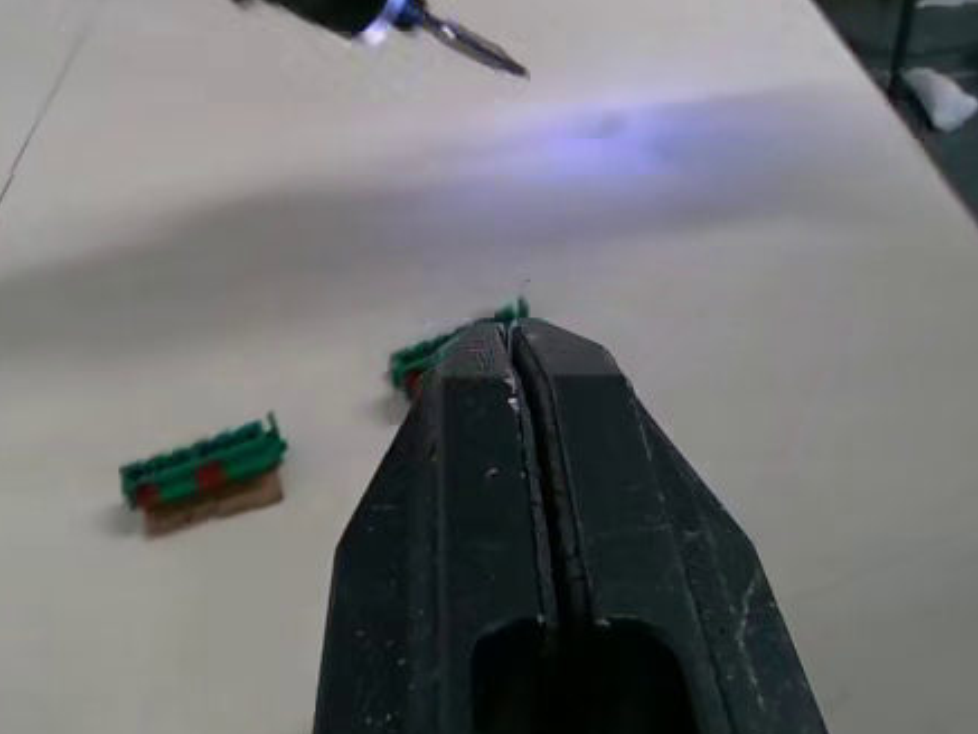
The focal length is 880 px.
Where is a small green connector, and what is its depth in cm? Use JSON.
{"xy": [227, 459], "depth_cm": 25.1}
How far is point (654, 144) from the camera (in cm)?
35.5
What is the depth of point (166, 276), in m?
0.333
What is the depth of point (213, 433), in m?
0.275
